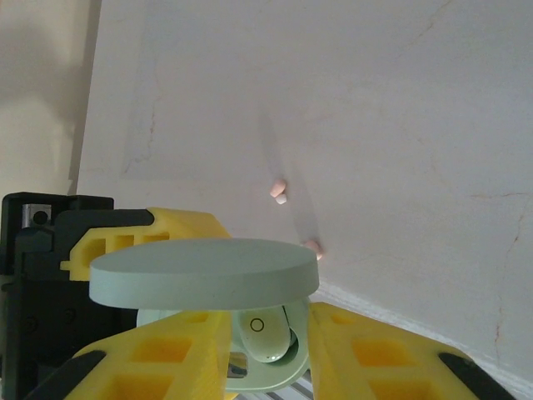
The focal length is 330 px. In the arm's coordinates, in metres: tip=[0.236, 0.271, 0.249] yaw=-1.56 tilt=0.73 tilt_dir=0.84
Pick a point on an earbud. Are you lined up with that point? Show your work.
Earbud: pixel (265, 331)
Spot straight below the gripper: (277, 313)
Offset right in the image ≈ -0.004 m
Offset up in the image ≈ -0.006 m
Image right, in the arm's axes = (cos(yaw), sin(yaw)) = (cos(-1.56), sin(-1.56)) = (0.011, -1.000)
Image up, in the arm's axes = (-sin(yaw), cos(yaw)) = (1.000, 0.011)
Move = offset right * image right + offset up * image up = -0.004 * (0.011, -1.000) + (-0.006) * (1.000, 0.011) = (-0.006, 0.004) m
Goal = tip + move = (0.236, 0.271) + (-0.006, 0.004) = (0.230, 0.275) m
Length of the move = sqrt((-0.006)^2 + 0.004^2) = 0.007 m
Lined up (within 0.02 m)? 0.007 < 0.02, so yes
